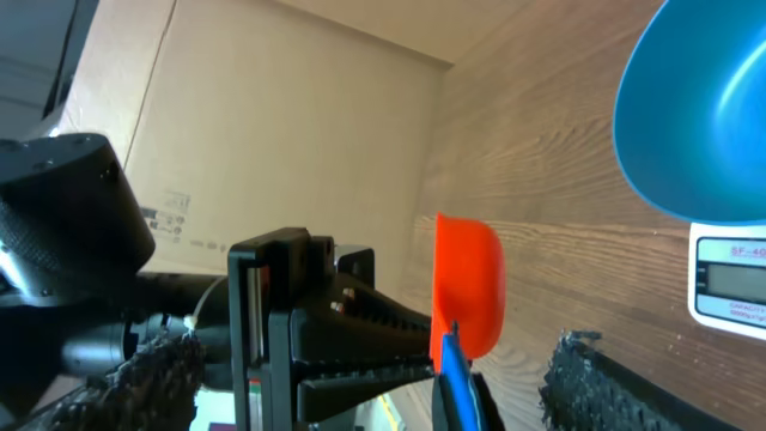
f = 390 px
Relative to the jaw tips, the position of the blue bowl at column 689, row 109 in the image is higher.
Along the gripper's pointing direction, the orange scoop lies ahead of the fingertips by 5.7 cm.
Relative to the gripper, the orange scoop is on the right.
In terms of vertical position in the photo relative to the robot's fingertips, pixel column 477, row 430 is further down.
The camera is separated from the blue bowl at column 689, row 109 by 27.0 cm.
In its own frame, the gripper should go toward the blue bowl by 21.6 cm to the right and 2.5 cm up.
